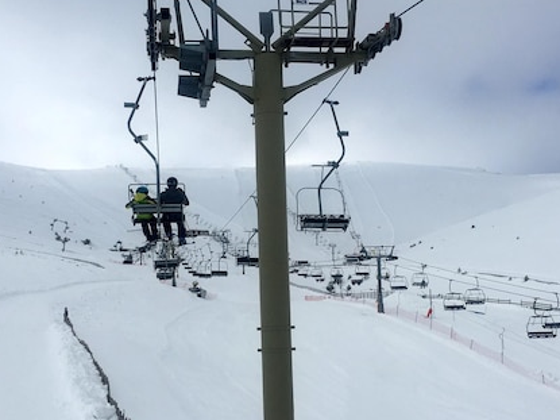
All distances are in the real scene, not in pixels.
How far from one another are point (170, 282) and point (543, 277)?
45.8 metres

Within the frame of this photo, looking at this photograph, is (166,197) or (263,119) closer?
(263,119)

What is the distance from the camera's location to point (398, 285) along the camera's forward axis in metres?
51.1

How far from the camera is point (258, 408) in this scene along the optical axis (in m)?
19.5

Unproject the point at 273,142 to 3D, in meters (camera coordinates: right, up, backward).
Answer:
(-0.07, 0.64, -5.12)

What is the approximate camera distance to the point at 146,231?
1305cm

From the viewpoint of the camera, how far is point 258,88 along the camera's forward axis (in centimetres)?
521

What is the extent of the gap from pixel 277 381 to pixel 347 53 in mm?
3292

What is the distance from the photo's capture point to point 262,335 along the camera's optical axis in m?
5.06

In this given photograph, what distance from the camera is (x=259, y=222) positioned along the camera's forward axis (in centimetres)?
499

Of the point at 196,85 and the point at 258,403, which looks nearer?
the point at 196,85

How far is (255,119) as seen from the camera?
5230 mm

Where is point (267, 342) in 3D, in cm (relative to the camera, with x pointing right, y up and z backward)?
(-12, -124, -493)

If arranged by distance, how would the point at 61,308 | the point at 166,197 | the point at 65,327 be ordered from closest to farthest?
the point at 166,197 → the point at 65,327 → the point at 61,308

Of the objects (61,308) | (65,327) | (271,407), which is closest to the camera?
(271,407)

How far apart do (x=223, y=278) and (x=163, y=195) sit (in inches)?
2554

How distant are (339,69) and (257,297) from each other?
52.4 m

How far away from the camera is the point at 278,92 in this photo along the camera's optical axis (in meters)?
5.18

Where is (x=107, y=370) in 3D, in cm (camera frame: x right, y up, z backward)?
(-659, -611, -1984)

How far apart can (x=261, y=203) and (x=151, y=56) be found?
1.86 meters

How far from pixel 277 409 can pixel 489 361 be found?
83.8ft

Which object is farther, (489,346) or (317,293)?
(317,293)

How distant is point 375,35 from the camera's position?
210 inches
